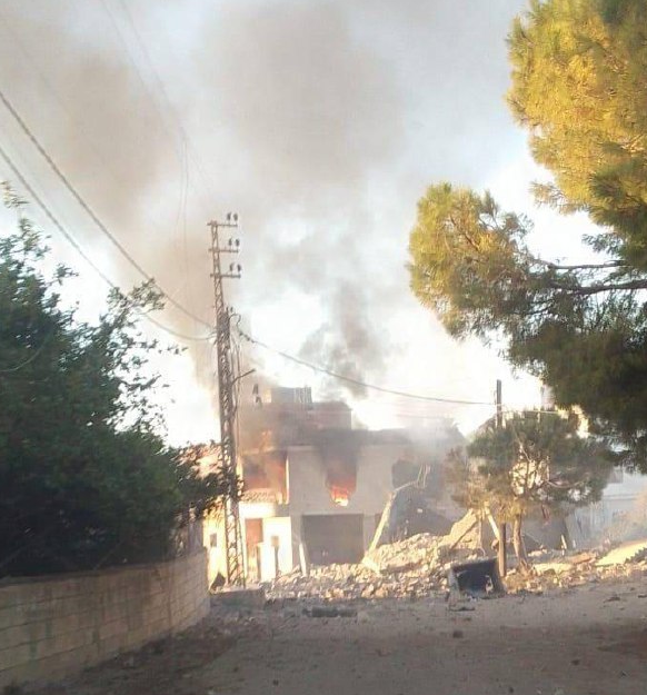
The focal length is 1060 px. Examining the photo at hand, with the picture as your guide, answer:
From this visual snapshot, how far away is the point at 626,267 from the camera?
11511 millimetres

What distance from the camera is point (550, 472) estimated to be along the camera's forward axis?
34651 millimetres

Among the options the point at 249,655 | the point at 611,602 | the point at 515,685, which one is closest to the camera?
the point at 515,685

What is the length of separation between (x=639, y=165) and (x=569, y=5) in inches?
115

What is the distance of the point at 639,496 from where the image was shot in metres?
79.3

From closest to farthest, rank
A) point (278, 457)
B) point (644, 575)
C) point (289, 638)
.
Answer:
point (289, 638) → point (644, 575) → point (278, 457)

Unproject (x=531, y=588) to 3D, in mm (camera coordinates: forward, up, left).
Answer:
(28304, -6501, -5617)

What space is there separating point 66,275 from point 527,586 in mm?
21274

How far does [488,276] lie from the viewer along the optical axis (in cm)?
1304

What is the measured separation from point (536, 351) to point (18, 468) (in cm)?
606

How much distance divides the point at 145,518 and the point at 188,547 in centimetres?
803

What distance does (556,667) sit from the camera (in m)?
10.4

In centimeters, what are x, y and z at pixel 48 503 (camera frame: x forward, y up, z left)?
(1135, -166, 294)

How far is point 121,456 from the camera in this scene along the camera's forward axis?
1173 cm

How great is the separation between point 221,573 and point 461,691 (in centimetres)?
2954

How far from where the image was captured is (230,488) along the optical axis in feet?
60.6

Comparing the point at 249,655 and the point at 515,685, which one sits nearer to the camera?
the point at 515,685

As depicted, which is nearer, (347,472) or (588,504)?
(588,504)

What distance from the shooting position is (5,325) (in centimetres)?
1090

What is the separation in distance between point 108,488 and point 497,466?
24817mm

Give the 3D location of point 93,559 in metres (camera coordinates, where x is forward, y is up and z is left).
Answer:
(13.61, -2.72, 2.94)

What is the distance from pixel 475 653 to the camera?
38.5 ft

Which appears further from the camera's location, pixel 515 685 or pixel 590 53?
pixel 590 53
